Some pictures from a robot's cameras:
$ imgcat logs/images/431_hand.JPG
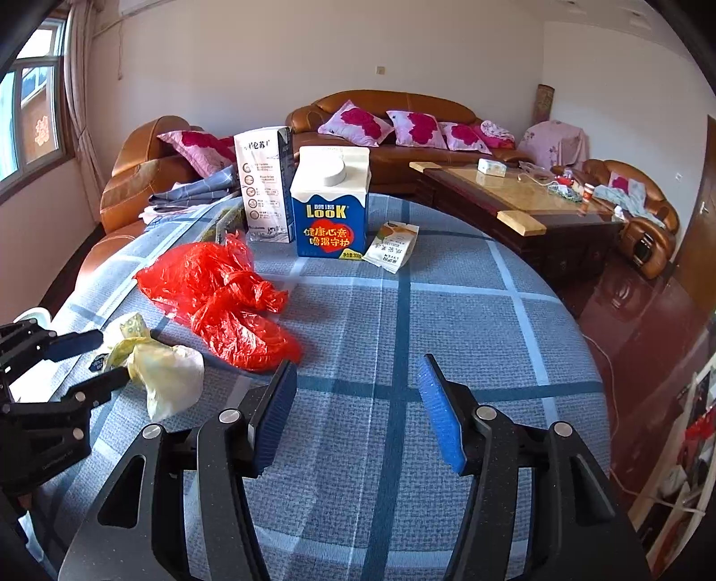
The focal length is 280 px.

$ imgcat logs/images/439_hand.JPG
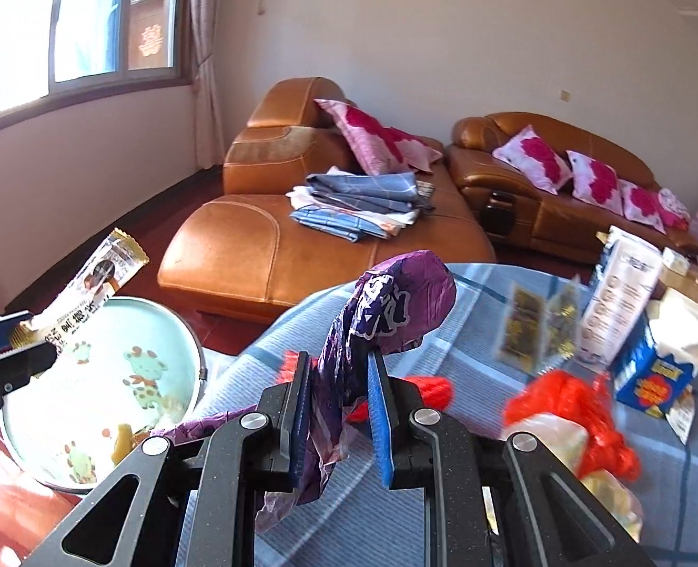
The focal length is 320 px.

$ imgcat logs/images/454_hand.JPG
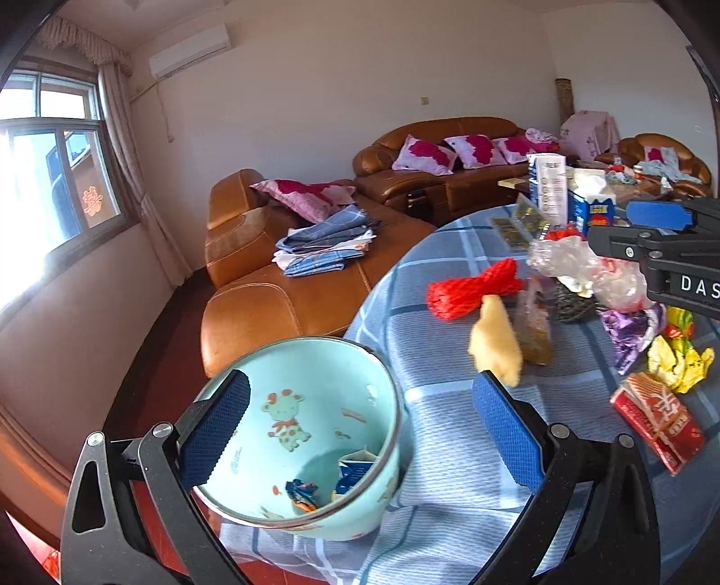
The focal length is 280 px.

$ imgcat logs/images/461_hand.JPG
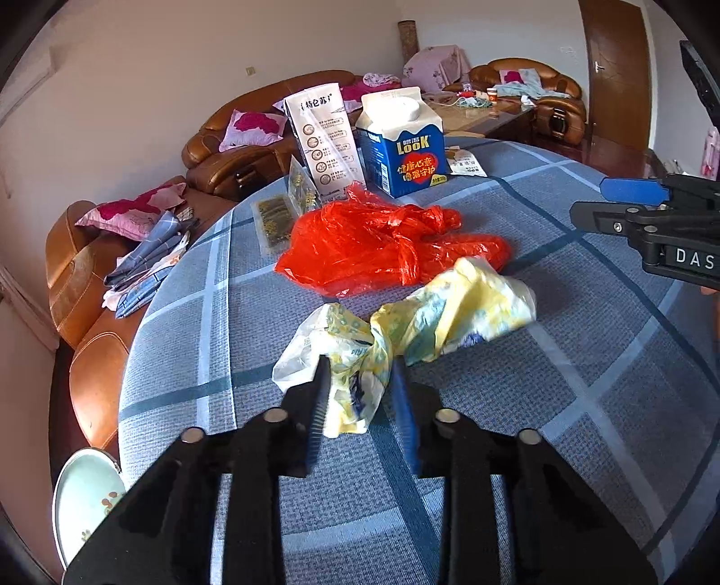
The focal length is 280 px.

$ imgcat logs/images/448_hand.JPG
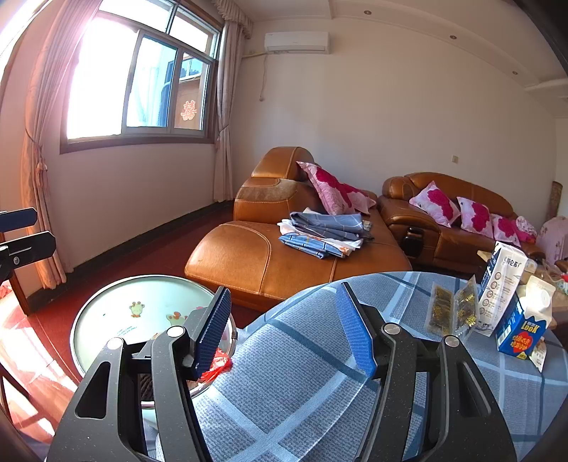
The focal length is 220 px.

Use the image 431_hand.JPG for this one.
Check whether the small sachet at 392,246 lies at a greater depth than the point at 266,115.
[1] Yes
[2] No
[2] No
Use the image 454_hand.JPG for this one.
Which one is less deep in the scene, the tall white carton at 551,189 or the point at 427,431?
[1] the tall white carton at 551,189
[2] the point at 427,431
[2] the point at 427,431
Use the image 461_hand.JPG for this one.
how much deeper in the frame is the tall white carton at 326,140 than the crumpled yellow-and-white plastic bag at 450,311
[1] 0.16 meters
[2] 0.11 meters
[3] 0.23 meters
[2] 0.11 meters
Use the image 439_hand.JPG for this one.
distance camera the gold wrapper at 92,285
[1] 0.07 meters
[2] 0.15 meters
[2] 0.15 meters
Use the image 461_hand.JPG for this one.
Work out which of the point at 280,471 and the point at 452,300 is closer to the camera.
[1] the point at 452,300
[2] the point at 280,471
[2] the point at 280,471
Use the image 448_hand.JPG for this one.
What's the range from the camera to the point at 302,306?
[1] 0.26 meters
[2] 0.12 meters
[1] 0.26 meters
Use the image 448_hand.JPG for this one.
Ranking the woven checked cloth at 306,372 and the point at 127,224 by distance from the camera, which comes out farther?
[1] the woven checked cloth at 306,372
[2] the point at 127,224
[2] the point at 127,224
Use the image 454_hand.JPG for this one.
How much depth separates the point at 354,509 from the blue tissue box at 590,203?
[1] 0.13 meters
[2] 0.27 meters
[1] 0.13 meters
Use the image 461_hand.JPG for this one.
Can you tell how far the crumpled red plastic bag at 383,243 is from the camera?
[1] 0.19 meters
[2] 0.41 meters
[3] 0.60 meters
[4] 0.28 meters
[1] 0.19 meters
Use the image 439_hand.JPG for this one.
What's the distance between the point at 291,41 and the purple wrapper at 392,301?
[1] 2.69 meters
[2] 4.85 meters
[1] 2.69 meters
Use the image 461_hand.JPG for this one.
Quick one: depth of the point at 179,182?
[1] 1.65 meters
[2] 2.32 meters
[1] 1.65 meters
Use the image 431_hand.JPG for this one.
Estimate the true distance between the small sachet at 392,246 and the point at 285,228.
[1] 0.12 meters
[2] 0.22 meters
[1] 0.12 meters
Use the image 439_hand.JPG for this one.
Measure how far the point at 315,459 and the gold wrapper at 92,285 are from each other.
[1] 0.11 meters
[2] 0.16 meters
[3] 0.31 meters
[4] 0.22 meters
[2] 0.16 meters
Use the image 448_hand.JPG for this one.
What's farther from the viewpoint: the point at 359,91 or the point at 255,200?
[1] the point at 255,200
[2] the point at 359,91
[2] the point at 359,91
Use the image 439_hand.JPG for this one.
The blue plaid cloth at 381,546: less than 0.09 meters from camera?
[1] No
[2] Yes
[1] No
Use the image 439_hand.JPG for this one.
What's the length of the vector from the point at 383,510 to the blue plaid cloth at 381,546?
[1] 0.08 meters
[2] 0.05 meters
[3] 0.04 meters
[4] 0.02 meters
[4] 0.02 meters
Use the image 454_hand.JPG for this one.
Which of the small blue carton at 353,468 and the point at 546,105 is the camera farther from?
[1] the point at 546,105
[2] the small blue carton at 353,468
[1] the point at 546,105
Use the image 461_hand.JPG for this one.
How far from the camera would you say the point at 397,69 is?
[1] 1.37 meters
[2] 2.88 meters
[2] 2.88 meters
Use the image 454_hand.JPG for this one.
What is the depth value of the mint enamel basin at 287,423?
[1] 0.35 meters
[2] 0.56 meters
[1] 0.35 meters
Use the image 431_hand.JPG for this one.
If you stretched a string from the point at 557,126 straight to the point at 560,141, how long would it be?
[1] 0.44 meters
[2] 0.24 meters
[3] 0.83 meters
[1] 0.44 meters
